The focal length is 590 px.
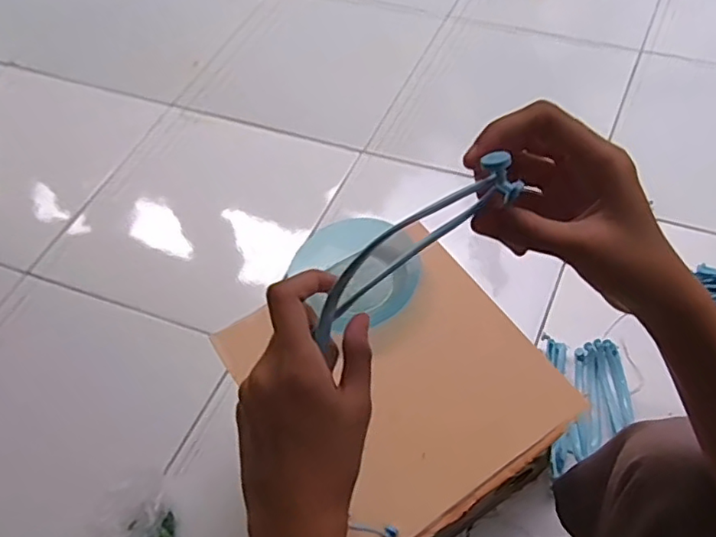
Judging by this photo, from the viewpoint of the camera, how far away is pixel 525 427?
0.49 metres

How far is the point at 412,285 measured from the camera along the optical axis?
1.906 ft

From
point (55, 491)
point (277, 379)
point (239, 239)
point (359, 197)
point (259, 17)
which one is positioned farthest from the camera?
point (259, 17)

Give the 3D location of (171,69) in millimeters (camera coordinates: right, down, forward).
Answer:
(-332, -370, 1277)

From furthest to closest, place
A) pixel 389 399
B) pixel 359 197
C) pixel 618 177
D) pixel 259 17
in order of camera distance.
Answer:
pixel 259 17
pixel 359 197
pixel 389 399
pixel 618 177

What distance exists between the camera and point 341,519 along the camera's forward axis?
0.29 meters

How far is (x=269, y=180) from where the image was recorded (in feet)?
3.82

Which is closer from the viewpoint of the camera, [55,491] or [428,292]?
[428,292]

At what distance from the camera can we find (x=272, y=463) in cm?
29.6

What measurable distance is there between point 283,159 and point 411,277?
2.010ft

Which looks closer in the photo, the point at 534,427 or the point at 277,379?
the point at 277,379

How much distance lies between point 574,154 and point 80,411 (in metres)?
0.85

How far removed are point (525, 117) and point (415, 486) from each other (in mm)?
341

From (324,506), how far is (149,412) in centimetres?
68.2

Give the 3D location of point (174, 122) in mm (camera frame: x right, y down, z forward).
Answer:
(-309, -255, 1191)

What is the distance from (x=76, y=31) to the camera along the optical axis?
54.96 inches

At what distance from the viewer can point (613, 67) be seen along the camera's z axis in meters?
1.10

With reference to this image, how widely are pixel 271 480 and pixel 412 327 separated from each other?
0.28m

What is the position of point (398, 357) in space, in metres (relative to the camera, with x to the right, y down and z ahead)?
(0.041, 0.084, 0.548)

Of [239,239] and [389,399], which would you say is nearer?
[389,399]

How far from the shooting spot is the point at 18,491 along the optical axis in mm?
880

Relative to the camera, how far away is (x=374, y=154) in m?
1.04

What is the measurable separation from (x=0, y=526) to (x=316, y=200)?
2.147 feet
